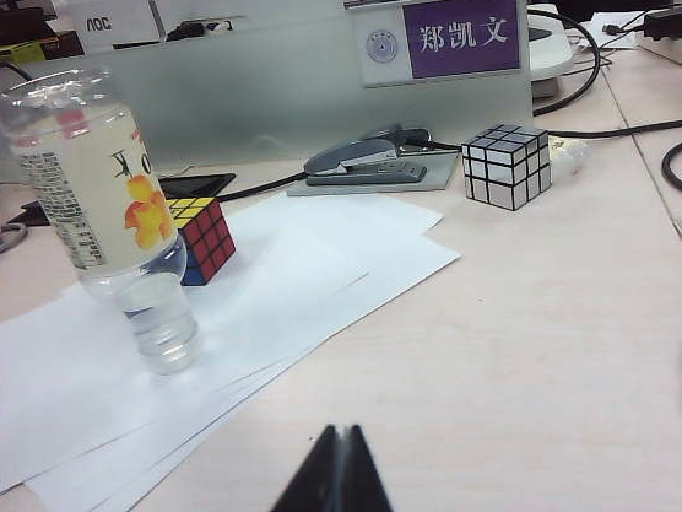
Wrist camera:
How long is the bottle at 74,136 physically, in centimetres? Leave out the unit.
Answer:
20.2
If I drew a straight line from the stapler at 366,161 to the bottle at 74,136, how long would it be, in centimetres? Leave out the unit.
Answer:
33.2
Which is farther from the spot the photo was taken from, the bottle at 74,136 or the stapler at 366,161?
Answer:
stapler
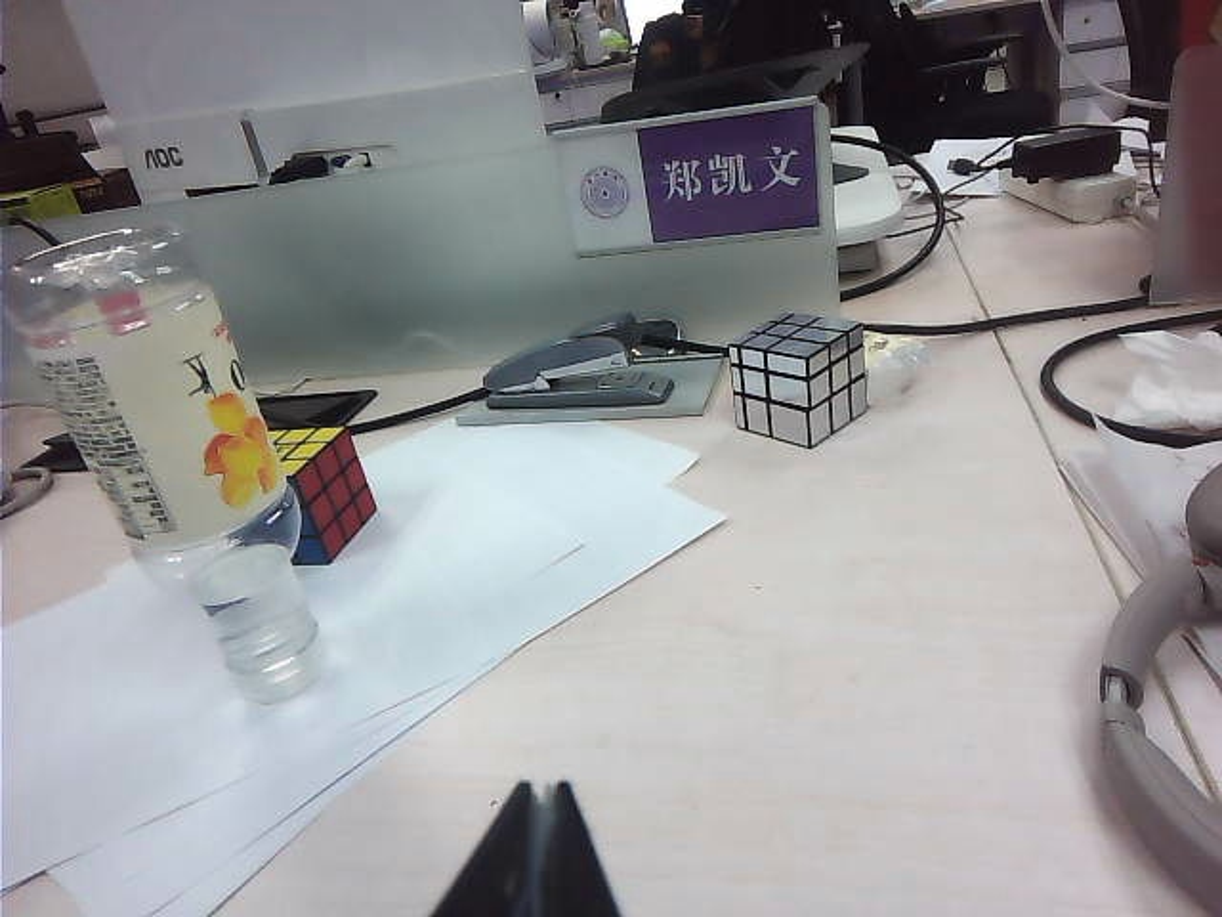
If I drew a straight line from the bottle at 117,316 to the power strip at 1093,199, how long would it be, in centimetres? Leave out the unit.
Answer:
77.3
Which is farther from the spot the photo was taken from, the stapler at 583,371 or the power strip?
Answer:
power strip
